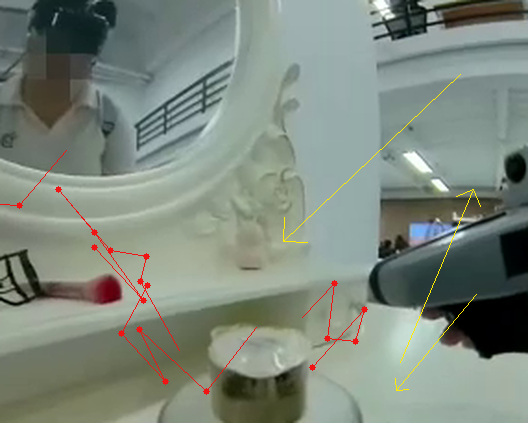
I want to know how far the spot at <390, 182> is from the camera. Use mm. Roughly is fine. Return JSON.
{"value_mm": 4140}
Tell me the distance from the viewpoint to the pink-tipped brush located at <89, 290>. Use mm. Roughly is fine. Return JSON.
{"value_mm": 150}
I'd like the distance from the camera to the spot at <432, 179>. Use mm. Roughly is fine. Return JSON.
{"value_mm": 4018}
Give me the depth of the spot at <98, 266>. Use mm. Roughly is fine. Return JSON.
{"value_mm": 229}
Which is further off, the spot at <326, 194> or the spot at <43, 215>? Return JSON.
{"value": "spot at <326, 194>"}
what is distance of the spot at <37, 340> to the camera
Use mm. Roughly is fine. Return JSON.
{"value_mm": 101}
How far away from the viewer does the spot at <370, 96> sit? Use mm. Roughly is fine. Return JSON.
{"value_mm": 841}
